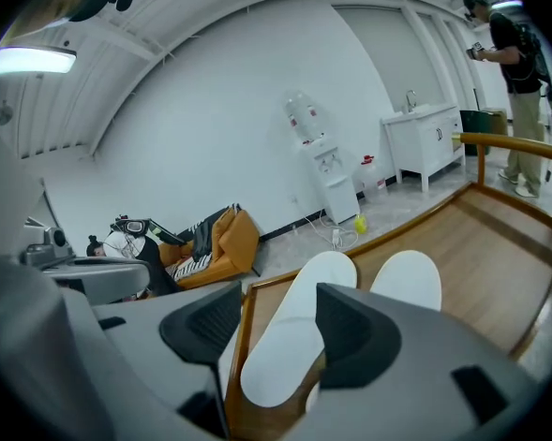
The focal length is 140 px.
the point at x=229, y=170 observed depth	145.8 centimeters
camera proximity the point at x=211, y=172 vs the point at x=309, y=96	The point at x=309, y=96
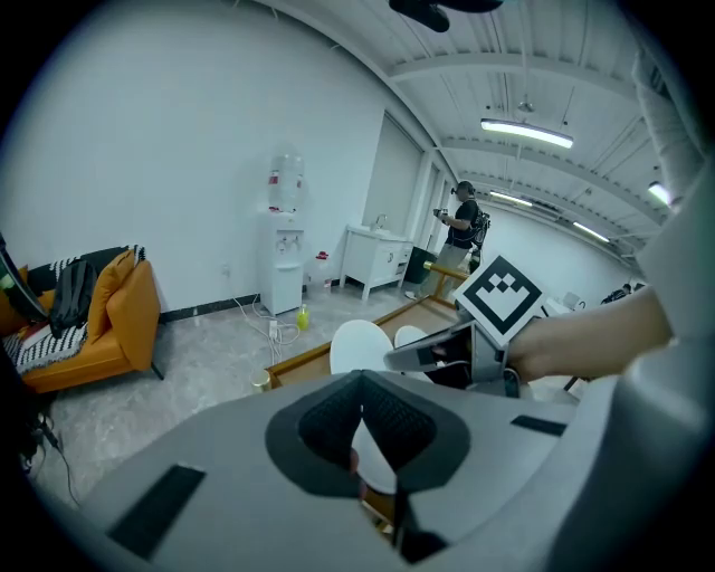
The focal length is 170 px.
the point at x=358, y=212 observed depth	199.3 centimeters
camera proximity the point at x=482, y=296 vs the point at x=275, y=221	The point at x=482, y=296
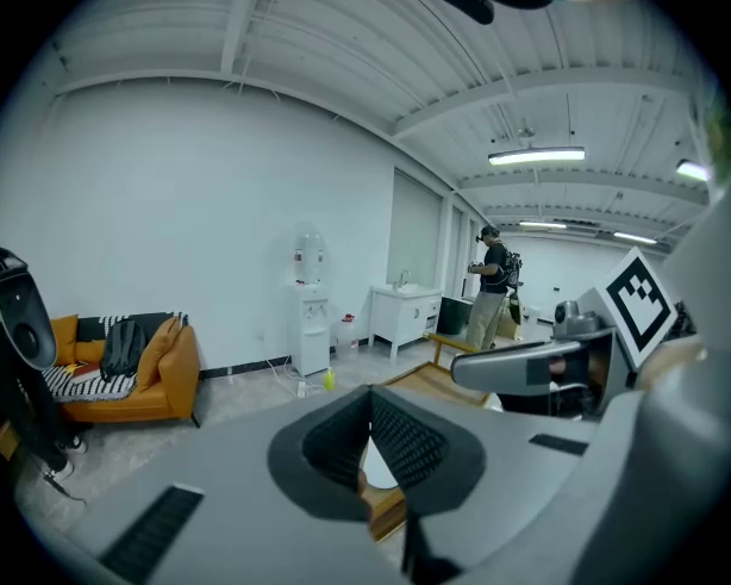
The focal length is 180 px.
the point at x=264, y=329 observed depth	153.4 centimeters
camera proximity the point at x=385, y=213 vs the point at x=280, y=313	The point at x=280, y=313
